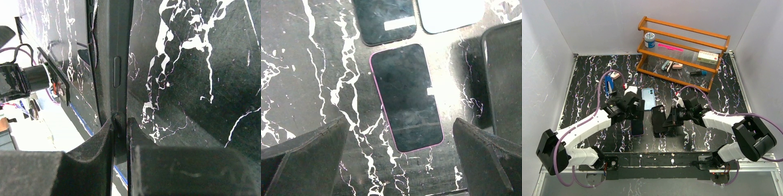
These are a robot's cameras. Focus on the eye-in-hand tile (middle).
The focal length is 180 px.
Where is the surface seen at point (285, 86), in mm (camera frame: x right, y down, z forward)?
(-140, -16, 241)

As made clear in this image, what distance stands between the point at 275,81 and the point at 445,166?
27.0 centimetres

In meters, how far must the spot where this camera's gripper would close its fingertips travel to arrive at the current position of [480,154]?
0.071

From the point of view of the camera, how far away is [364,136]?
0.840 ft

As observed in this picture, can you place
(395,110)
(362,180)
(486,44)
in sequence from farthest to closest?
(362,180)
(395,110)
(486,44)

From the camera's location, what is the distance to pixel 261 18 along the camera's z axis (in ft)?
0.733

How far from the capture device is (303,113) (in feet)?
0.819

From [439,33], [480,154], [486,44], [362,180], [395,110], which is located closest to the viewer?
[480,154]

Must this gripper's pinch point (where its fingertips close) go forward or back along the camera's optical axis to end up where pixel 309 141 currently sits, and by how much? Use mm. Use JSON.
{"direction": "back", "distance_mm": 55}

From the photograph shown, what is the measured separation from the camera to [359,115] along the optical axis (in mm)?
249

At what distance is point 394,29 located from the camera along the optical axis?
22.2cm

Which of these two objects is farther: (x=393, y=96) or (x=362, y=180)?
(x=362, y=180)

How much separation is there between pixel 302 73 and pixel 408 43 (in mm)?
144

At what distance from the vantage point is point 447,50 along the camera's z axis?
22.8 centimetres

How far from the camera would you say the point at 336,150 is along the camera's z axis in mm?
127

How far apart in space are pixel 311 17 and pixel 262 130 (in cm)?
16.9

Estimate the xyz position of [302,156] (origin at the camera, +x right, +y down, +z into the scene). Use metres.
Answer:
(-0.042, 0.028, 0.085)

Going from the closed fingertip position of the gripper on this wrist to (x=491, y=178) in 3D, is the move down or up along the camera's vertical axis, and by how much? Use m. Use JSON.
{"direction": "down", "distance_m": 0.020}

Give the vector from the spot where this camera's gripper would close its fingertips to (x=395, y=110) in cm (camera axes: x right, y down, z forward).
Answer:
(-0.1, -0.1, 9.8)

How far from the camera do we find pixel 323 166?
107 mm

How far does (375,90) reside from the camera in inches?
9.50

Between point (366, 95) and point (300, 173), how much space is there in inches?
6.46

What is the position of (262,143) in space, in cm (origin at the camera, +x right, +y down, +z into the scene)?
(-18.3, 6.6, 26.1)

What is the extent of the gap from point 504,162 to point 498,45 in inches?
6.40

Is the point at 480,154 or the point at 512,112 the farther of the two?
the point at 512,112

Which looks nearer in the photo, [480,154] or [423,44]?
[480,154]
